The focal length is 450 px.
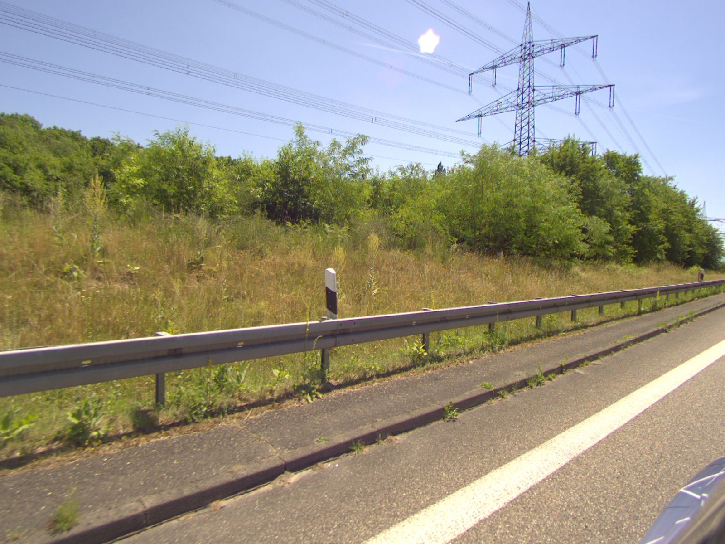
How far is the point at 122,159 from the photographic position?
16.0m

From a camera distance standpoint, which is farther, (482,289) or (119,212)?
(119,212)

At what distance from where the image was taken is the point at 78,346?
5.53 meters

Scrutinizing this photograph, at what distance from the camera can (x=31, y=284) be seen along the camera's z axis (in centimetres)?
660

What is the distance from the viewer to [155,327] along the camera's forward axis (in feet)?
21.7

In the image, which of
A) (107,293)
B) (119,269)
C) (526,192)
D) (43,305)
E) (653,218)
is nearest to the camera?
(43,305)

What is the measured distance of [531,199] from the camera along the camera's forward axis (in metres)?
23.4

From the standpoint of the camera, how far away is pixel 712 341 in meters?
9.73

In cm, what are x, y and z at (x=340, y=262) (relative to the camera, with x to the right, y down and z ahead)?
(-58, -23, 1186)

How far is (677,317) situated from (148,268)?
13377 millimetres

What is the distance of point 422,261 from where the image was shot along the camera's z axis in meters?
14.3

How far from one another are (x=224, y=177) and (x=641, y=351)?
14.7m

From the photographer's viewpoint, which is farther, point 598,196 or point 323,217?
point 598,196

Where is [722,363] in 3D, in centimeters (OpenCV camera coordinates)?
(562, 137, 743)

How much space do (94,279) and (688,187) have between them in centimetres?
6841

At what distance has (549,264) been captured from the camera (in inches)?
821

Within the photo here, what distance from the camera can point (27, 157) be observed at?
4201cm

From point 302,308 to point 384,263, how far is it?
15.5ft

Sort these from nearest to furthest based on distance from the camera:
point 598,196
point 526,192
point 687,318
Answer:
point 687,318, point 526,192, point 598,196

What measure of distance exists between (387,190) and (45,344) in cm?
1813

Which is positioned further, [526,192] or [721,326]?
[526,192]

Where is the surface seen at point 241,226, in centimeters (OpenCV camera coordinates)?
(-315, -114, 1150)

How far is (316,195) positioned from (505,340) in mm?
14551
